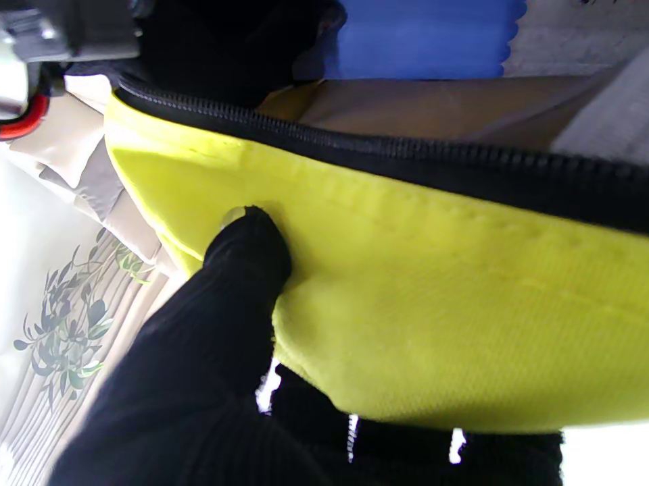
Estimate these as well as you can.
Query: In this picture, how far from the camera is point (26, 308), in millimeters? Answer in JSON.
Result: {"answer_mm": 739}
Query: Give me the depth of point (97, 233). Answer in millimeters. Answer in JSON.
Result: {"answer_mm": 733}
Query: Calculate the distance from point (1, 165) to point (97, 233). Answer in millimeters. Answer in JSON.
Result: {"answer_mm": 329}
